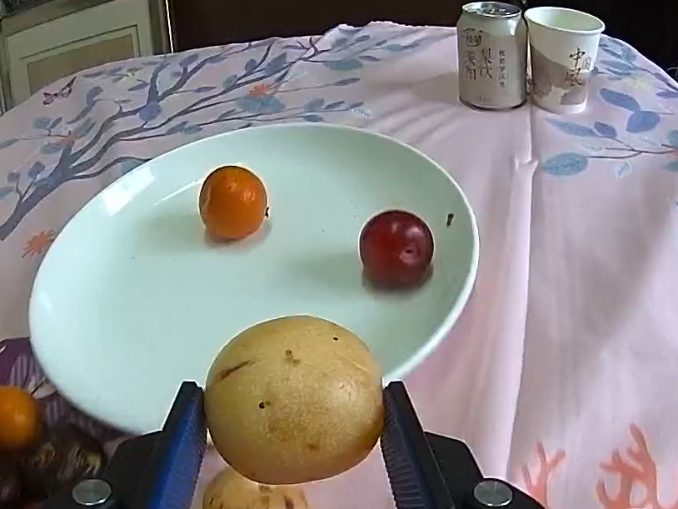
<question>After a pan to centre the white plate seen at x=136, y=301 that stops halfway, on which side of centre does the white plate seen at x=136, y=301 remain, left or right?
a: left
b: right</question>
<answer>a</answer>
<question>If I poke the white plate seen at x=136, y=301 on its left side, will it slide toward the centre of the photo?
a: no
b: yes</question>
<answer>b</answer>
